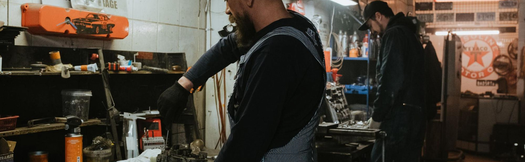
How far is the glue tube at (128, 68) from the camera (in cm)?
318.8
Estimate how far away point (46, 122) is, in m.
2.781
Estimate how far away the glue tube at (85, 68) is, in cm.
293.9
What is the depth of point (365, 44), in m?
5.396
